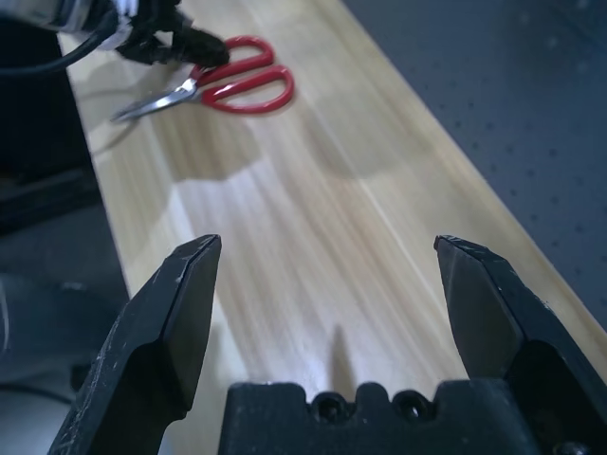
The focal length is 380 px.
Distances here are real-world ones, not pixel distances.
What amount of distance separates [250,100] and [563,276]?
0.947 feet

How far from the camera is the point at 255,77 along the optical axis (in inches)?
13.56

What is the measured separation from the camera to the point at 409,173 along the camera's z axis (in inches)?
12.24

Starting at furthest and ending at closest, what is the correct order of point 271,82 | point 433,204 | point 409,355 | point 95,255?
point 95,255
point 271,82
point 433,204
point 409,355

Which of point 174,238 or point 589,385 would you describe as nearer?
point 589,385

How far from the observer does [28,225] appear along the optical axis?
893mm

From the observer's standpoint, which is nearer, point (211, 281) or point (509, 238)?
point (211, 281)

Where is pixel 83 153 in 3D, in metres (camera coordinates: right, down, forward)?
(-0.545, -0.184, 0.940)

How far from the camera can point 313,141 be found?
0.323 metres

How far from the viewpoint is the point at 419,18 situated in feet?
1.032

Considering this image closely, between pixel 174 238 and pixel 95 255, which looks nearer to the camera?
pixel 174 238

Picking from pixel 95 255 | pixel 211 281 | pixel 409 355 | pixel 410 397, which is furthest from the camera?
pixel 95 255

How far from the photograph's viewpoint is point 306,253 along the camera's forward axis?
0.272 meters

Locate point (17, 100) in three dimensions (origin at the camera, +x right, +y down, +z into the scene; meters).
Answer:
(-0.567, -0.253, 0.747)

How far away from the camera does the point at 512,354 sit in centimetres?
8.0

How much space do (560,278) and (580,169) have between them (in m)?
0.083

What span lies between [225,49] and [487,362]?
1.072 feet

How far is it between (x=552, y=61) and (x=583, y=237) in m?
0.115

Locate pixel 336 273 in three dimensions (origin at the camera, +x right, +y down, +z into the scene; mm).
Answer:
(26, 34, 266)

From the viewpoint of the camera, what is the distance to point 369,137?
0.328 meters

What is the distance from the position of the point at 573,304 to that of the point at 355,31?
0.319 metres

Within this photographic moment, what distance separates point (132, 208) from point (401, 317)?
21.0 centimetres

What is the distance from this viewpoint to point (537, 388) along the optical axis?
78mm
